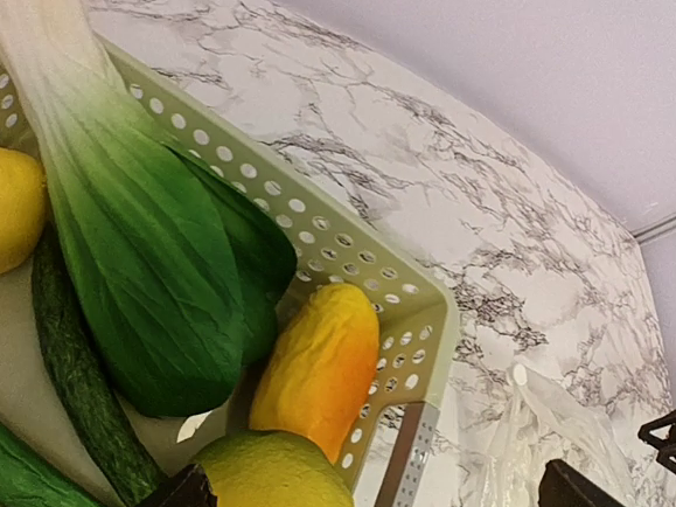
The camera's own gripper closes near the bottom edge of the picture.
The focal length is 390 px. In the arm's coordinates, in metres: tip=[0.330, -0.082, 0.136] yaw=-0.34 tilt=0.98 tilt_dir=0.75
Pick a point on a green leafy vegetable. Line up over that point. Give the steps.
Green leafy vegetable: pixel (143, 265)
Going straight down, the gripper lands at: (300, 475)
Error right in the picture ≈ -0.065 m
Error up in the picture ≈ 0.076 m
Picture right, in the arm's axes = (cos(yaw), sin(yaw)) = (cos(-0.34), sin(-0.34)) = (0.943, -0.333)
Picture up, in the arm's axes = (-sin(yaw), cos(yaw)) = (0.333, 0.943)
Move = error right × picture right + error up × picture up = -0.065 × (0.943, -0.333) + 0.076 × (0.333, 0.943) = (-0.036, 0.093) m
Target = tip + move = (0.330, -0.082) + (-0.036, 0.093) = (0.294, 0.011) m
Length of the move = √((-0.036)² + 0.093²) = 0.100 m
Lined up before the move (within 0.02 m)? 0.100 ≥ 0.02, so no
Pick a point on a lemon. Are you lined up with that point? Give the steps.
Lemon: pixel (277, 499)
Going straight down, the gripper lands at: (300, 475)
Error right in the picture ≈ -0.009 m
Error up in the picture ≈ -0.008 m
Picture right, in the arm's axes = (cos(yaw), sin(yaw)) = (cos(-0.34), sin(-0.34)) = (0.943, -0.333)
Picture up, in the arm's axes = (-sin(yaw), cos(yaw)) = (0.333, 0.943)
Move = error right × picture right + error up × picture up = -0.009 × (0.943, -0.333) + (-0.008) × (0.333, 0.943) = (-0.011, -0.005) m
Target = tip + move = (0.330, -0.082) + (-0.011, -0.005) = (0.319, -0.087) m
Length of the move = √((-0.011)² + (-0.005)²) = 0.012 m
Lined up (within 0.02 m)? 0.012 < 0.02, so yes
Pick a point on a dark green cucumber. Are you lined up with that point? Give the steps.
Dark green cucumber: pixel (72, 370)
Going straight down, the gripper lands at: (300, 475)
Error right in the picture ≈ -0.091 m
Error up in the picture ≈ 0.033 m
Picture right, in the arm's axes = (cos(yaw), sin(yaw)) = (cos(-0.34), sin(-0.34)) = (0.943, -0.333)
Picture up, in the arm's axes = (-sin(yaw), cos(yaw)) = (0.333, 0.943)
Move = error right × picture right + error up × picture up = -0.091 × (0.943, -0.333) + 0.033 × (0.333, 0.943) = (-0.075, 0.061) m
Target = tip + move = (0.330, -0.082) + (-0.075, 0.061) = (0.255, -0.021) m
Length of the move = √((-0.075)² + 0.061²) = 0.097 m
Lined up (within 0.02 m)? 0.097 ≥ 0.02, so no
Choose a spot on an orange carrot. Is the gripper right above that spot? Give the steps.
Orange carrot: pixel (318, 365)
Going straight down, the gripper lands at: (300, 475)
Error right in the picture ≈ 0.022 m
Error up in the picture ≈ 0.049 m
Picture right, in the arm's axes = (cos(yaw), sin(yaw)) = (cos(-0.34), sin(-0.34)) = (0.943, -0.333)
Picture up, in the arm's axes = (-sin(yaw), cos(yaw)) = (0.333, 0.943)
Move = error right × picture right + error up × picture up = 0.022 × (0.943, -0.333) + 0.049 × (0.333, 0.943) = (0.037, 0.039) m
Target = tip + move = (0.330, -0.082) + (0.037, 0.039) = (0.367, -0.043) m
Length of the move = √(0.037² + 0.039²) = 0.054 m
Lined up (within 0.02 m)? 0.054 ≥ 0.02, so no
